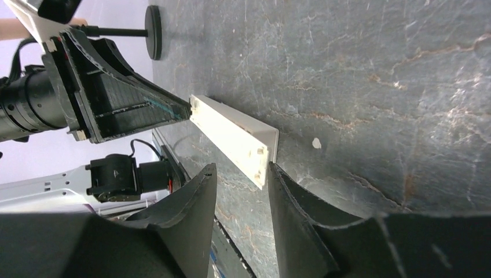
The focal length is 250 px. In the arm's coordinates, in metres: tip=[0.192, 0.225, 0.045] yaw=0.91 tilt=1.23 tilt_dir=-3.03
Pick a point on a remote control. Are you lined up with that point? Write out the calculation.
Remote control: pixel (255, 154)
Going straight down, the gripper lands at: (257, 166)
Error right in the picture: about -0.003 m
Error up in the picture: about 0.007 m
Picture right, in the arm's axes = (cos(yaw), sin(yaw)) = (cos(0.91), sin(0.91)) = (0.614, 0.790)
Picture up, in the arm's axes = (-sin(yaw), cos(yaw)) = (-0.790, 0.614)
Move = error right * picture right + error up * picture up = -0.003 * (0.614, 0.790) + 0.007 * (-0.790, 0.614) = (-0.007, 0.002) m
New position = tip + move = (0.192, 0.225) + (-0.007, 0.002) = (0.185, 0.227) m
Length of the move = sqrt((-0.007)^2 + 0.002^2) = 0.007 m
Lined up (within 0.02 m)? 0.007 < 0.02, so yes
